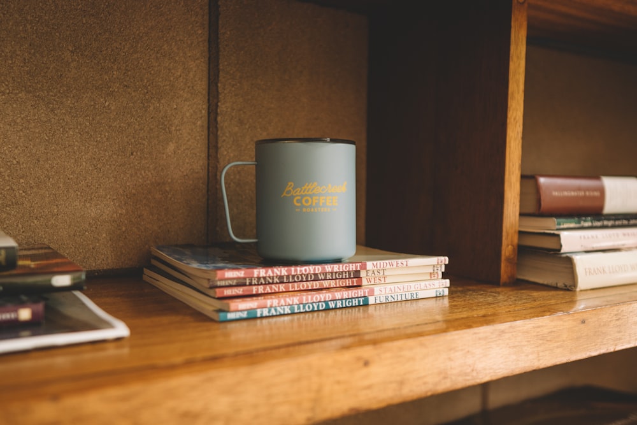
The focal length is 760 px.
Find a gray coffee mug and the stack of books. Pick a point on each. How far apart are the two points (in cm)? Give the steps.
Gray coffee mug: pixel (302, 199), depth ≈ 62.6 cm
Stack of books: pixel (288, 283), depth ≈ 59.9 cm
Difference in the image plane ≈ 6.7 cm
Depth difference = 62.6 - 59.9 = 2.7 cm
Total distance = sqrt(difference in the image plane^2 + depth difference^2) = sqrt(6.7^2 + 2.7^2) = 7.2 cm
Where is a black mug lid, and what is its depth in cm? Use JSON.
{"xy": [306, 139], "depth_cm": 62.1}
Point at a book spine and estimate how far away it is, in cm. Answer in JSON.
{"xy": [330, 275], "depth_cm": 61.7}
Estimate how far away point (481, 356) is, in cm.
57.2
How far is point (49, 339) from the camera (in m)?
0.497
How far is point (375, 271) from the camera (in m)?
0.631
